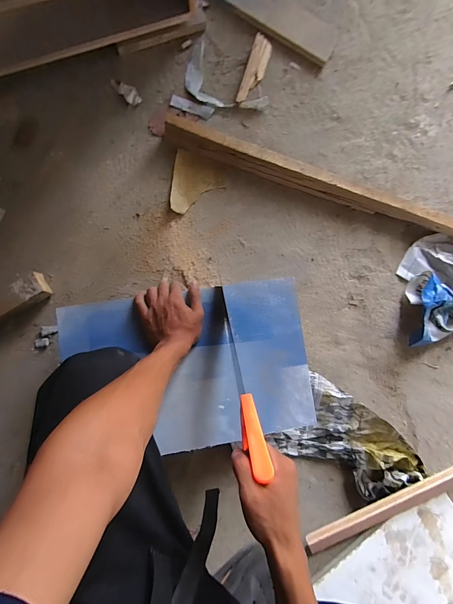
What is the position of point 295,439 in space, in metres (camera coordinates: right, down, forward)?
(0.146, 0.292, 0.608)

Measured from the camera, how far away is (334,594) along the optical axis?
57.2 cm

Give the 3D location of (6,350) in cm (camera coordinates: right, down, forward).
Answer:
(-42.5, 9.4, 55.3)

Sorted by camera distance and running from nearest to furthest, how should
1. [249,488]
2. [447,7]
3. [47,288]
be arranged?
[249,488] → [47,288] → [447,7]

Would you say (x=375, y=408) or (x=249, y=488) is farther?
(x=375, y=408)

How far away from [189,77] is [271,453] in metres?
0.73

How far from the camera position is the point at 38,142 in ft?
1.92

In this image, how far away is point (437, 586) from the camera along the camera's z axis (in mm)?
602

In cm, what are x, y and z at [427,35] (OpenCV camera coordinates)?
(47.4, -62.9, 67.6)

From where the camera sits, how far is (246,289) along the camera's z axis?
20.65 inches

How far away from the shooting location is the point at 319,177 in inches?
23.38

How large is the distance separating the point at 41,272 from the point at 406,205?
2.520ft

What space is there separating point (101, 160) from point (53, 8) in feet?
1.03

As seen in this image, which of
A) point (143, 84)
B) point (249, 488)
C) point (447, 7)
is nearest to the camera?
point (249, 488)

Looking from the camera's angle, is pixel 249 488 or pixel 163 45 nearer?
pixel 249 488

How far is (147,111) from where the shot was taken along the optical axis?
60.7cm

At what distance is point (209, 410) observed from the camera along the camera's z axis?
0.50m

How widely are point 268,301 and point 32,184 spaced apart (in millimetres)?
527

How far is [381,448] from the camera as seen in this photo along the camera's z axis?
1.953 feet

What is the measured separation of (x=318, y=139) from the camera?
2.126 feet

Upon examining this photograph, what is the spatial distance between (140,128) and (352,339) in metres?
0.64

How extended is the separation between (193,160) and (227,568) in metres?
0.83

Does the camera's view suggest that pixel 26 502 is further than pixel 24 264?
No
